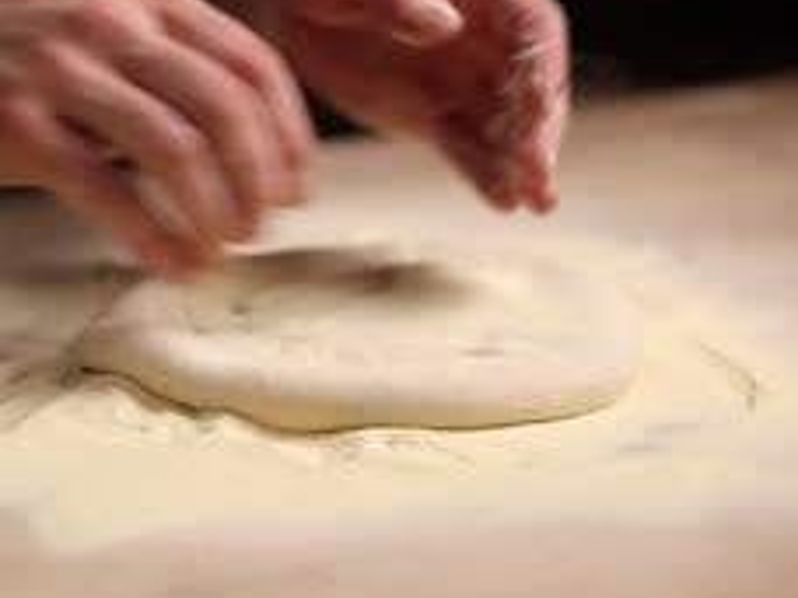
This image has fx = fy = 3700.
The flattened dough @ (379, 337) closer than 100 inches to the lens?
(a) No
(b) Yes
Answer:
b
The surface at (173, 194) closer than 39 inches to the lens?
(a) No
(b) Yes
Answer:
a
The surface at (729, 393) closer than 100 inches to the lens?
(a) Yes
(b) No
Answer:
a
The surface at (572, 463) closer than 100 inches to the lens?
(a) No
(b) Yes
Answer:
b
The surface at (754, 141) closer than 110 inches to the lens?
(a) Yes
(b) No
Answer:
a
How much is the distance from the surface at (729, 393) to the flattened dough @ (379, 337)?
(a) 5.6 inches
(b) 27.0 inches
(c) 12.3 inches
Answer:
a
